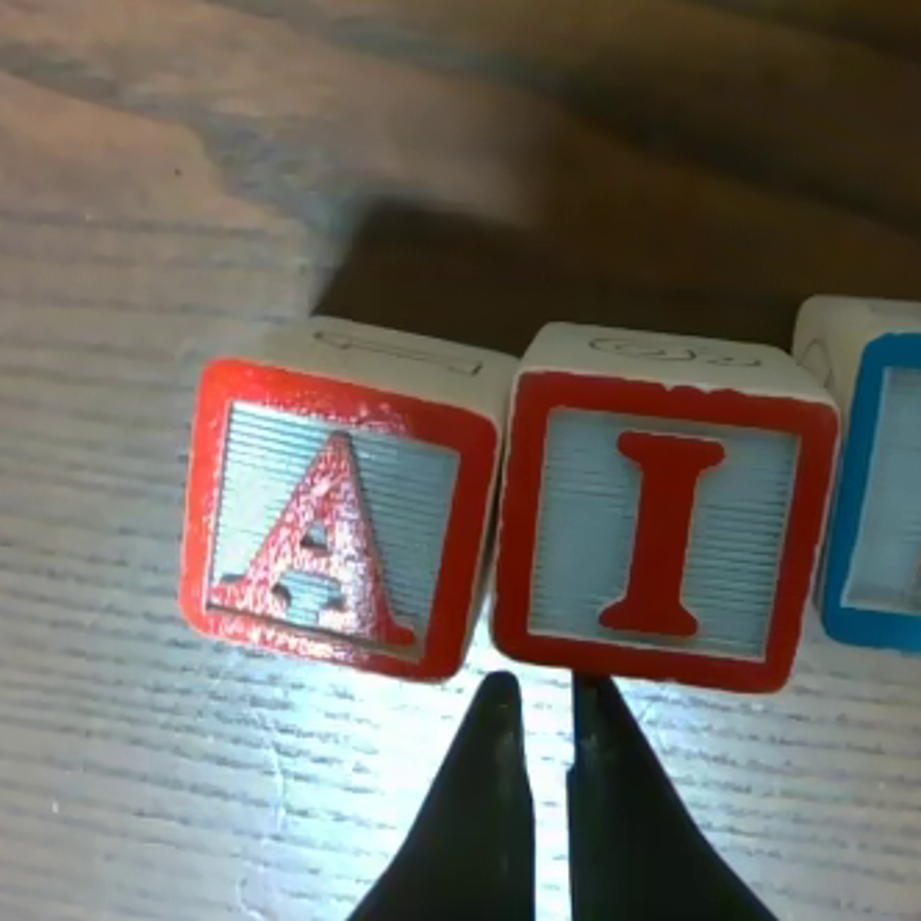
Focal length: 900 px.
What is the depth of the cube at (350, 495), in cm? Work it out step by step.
Actual size ≈ 2.9 cm
Endpoints: (190, 470), (486, 517)
Size in the image = √((486 - 190)² + (517 - 470)²) = 300 px
Distance = focal length · actual size / size in the image = 900 · 2.9 / 300 = 8.7 cm
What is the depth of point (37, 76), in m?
0.110
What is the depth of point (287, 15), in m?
0.105
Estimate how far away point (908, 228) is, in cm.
10.4
